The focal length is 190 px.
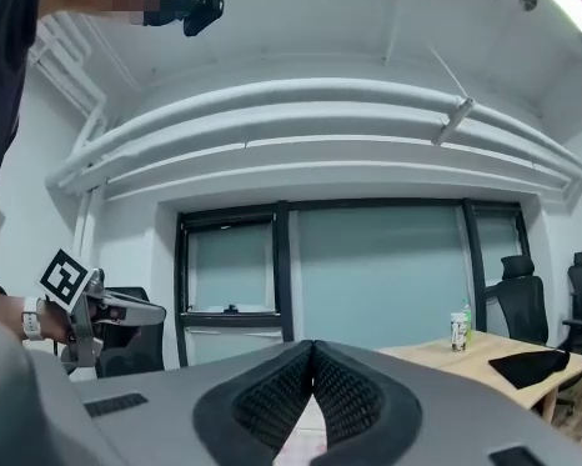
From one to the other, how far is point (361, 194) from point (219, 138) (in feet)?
3.45

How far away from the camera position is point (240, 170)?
1.32 m

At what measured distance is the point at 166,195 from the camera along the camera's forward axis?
4.368ft

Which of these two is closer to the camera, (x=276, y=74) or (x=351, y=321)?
(x=276, y=74)

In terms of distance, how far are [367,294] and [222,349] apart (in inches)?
49.34

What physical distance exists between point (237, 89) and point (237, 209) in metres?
0.90

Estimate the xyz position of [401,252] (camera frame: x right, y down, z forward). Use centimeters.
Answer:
(90.5, 15.7, 137.5)

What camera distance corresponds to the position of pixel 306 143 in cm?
116.3

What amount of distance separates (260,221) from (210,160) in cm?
58.0

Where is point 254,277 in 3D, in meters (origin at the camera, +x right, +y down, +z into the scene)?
(-0.296, 0.353, 1.468)

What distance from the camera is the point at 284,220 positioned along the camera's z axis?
4.748ft

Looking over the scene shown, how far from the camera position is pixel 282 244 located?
4.599 feet

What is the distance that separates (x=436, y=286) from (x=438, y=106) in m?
1.35

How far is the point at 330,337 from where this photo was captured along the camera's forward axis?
50.77 inches

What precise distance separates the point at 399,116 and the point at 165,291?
6.482 ft

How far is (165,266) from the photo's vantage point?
1.36m

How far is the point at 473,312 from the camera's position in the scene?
1126 mm

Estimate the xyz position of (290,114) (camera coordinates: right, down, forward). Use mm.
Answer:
(-17, -645, 947)

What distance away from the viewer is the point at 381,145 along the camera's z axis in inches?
44.73

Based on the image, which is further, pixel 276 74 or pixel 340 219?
pixel 340 219

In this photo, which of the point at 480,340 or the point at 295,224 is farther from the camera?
the point at 295,224
